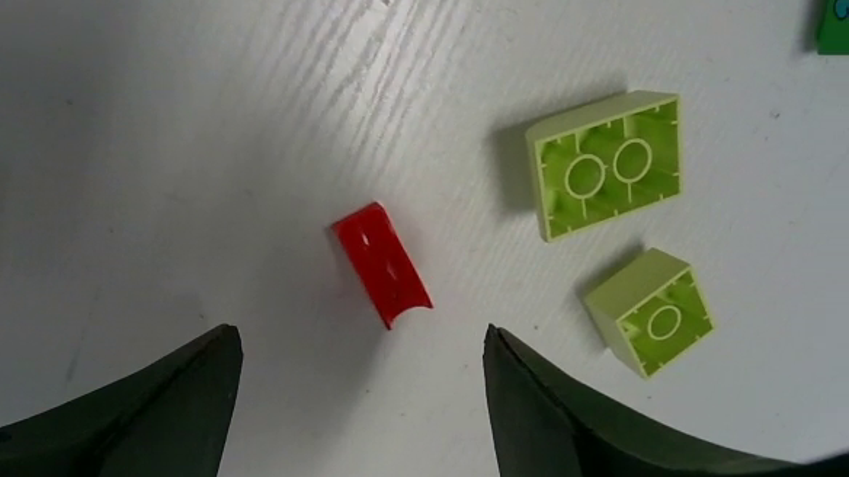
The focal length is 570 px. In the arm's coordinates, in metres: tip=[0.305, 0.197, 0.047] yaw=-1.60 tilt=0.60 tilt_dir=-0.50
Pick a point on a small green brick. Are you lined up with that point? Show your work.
Small green brick: at (650, 314)
Spot straight below the gripper: (331, 290)
Gap right in the picture ≈ 0.104 m
Gap up in the picture ≈ -0.011 m
Picture right, in the arm's axes = (cos(yaw), sin(yaw)) = (cos(-1.60), sin(-1.60)) = (-0.029, -1.000)
Picture up, in the arm's axes = (-sin(yaw), cos(yaw)) = (1.000, -0.029)
Move = gap right · picture right + gap up · picture up = 0.104 · (-0.029, -1.000) + (-0.011) · (1.000, -0.029) = (-0.014, -0.104) m
Goal = tip + move = (0.305, 0.197) + (-0.014, -0.104) = (0.291, 0.093) m
Distance to move = √((-0.014)² + (-0.104)²) = 0.105 m
Lined up (within 0.02 m)? 0.105 ≥ 0.02, so no
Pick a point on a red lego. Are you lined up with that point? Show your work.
Red lego: at (365, 231)
Spot straight below the gripper: (331, 290)
Gap right in the picture ≈ 0.009 m
Gap up in the picture ≈ 0.021 m
Picture right, in the arm's axes = (cos(yaw), sin(yaw)) = (cos(-1.60), sin(-1.60)) = (-0.029, -1.000)
Picture up, in the arm's axes = (-sin(yaw), cos(yaw)) = (1.000, -0.029)
Move = gap right · picture right + gap up · picture up = 0.009 · (-0.029, -1.000) + 0.021 · (1.000, -0.029) = (0.021, -0.010) m
Goal = tip + move = (0.305, 0.197) + (0.021, -0.010) = (0.326, 0.187) m
Distance to move = √(0.021² + (-0.010)²) = 0.023 m
Lined up (within 0.02 m)? 0.023 ≥ 0.02, so no
